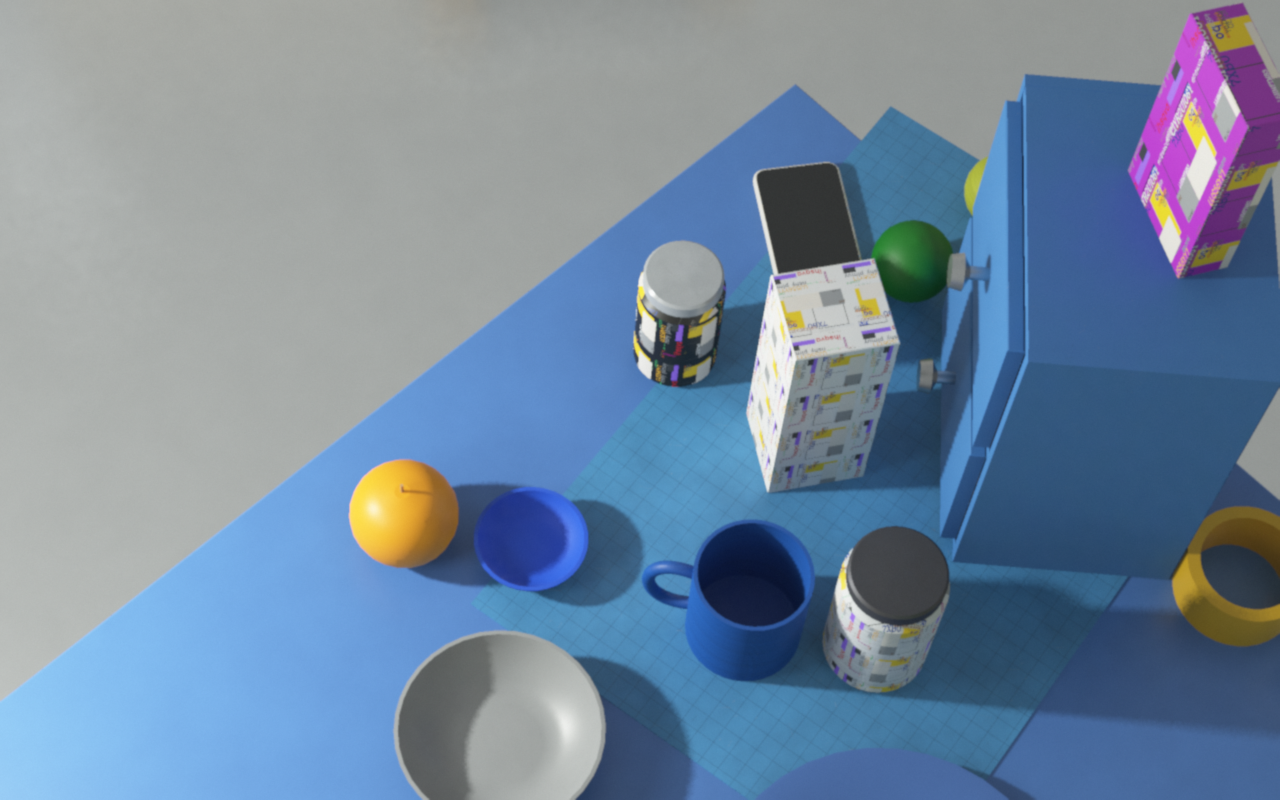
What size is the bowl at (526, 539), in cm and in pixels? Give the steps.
Actual size ≈ 8.6 cm
Opposite edges: (474, 539), (587, 539)
Size in pixels = 587 - 474 = 113 px
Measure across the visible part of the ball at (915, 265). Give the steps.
Actual size ≈ 6.6 cm
Opposite edges: (899, 222), (929, 298)
Size in pixels = √((929 - 899)² + (298 - 222)²) = 82 px
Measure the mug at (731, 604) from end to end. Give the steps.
Actual size ≈ 11.3 cm
Opposite edges: (687, 638), (806, 549)
Size in pixels = √((806 - 687)² + (638 - 549)²) = 149 px
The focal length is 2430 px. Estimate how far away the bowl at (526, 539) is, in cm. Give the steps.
Distance = focal length · actual size / size in pixels = 2430 · 8.6 / 113 = 184.9 cm
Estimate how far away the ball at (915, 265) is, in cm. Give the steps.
Distance = focal length · actual size / size in pixels = 2430 · 6.6 / 82 = 195.6 cm
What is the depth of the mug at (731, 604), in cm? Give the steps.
Distance = focal length · actual size / size in pixels = 2430 · 11.3 / 149 = 184.3 cm
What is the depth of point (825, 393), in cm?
176.8
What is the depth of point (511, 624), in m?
1.835
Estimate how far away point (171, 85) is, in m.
2.864
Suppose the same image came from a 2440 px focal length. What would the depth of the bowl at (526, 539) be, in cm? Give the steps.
Distance = focal length · actual size / size in pixels = 2440 · 8.6 / 113 = 185.7 cm
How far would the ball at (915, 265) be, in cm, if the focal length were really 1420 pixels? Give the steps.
Distance = focal length · actual size / size in pixels = 1420 · 6.6 / 82 = 114.3 cm
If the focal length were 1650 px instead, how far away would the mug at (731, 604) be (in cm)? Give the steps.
Distance = focal length · actual size / size in pixels = 1650 · 11.3 / 149 = 125.1 cm
